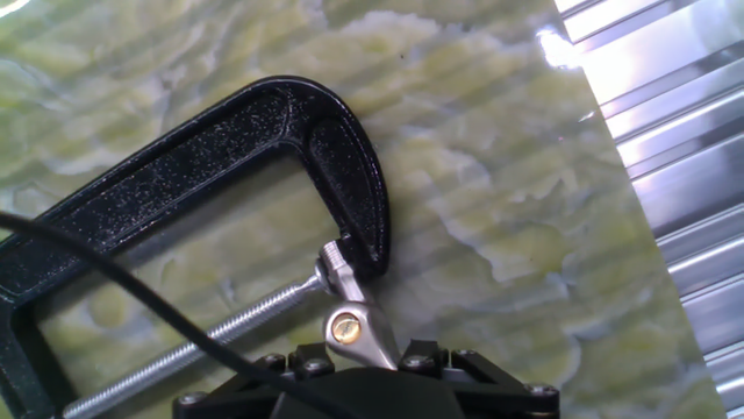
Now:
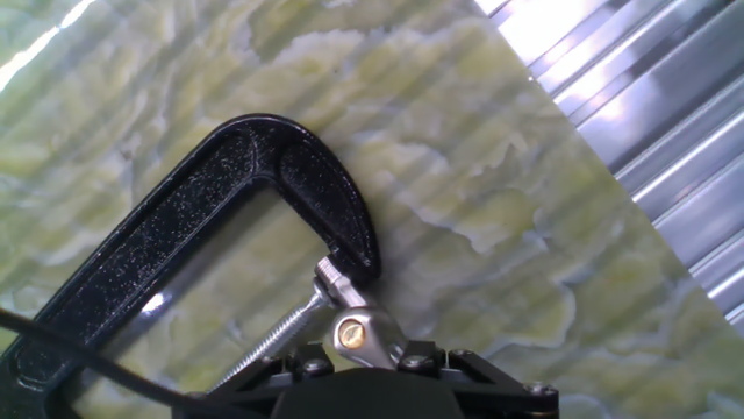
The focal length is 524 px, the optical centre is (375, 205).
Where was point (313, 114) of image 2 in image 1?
[366, 94]
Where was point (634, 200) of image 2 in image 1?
[669, 271]
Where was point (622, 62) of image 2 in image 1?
[696, 127]
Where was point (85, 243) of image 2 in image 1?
[100, 162]
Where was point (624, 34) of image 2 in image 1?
[707, 99]
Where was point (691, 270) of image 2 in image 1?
[706, 358]
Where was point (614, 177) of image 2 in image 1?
[656, 242]
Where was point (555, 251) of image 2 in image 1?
[575, 301]
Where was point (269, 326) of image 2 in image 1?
[262, 296]
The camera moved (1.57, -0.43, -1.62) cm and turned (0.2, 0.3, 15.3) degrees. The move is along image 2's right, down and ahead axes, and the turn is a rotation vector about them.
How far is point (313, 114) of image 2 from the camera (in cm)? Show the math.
In image 1: (366, 94)
Lens distortion: small
With the camera's turn undone = (366, 94) rotated by (-0.2, -0.3, -15.3) degrees = (335, 103)
Parallax in x = 335 - 313 = 22 px
Pixels from centre = 335 - 375 = -40 px
Depth = (focal length × move right - pixels from centre × move ahead) / parallax = (524 × 1.57 - (-40) × (-1.62)) / 22 = (822.68 - 64.8) / 22 = 757.88 / 22 = 34.4 cm
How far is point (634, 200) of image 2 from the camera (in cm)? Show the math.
In image 1: (669, 271)
Lens distortion: small
With the camera's turn undone = (669, 271) rotated by (-0.2, -0.3, -15.3) degrees = (673, 193)
Parallax in x = 673 - 634 = 39 px
Pixels from centre = 673 - 375 = 298 px
Depth = (focal length × move right - pixels from centre × move ahead) / parallax = (524 × 1.57 - 298 × (-1.62)) / 39 = (822.68 - (-482.76)) / 39 = 1305.44 / 39 = 33.5 cm
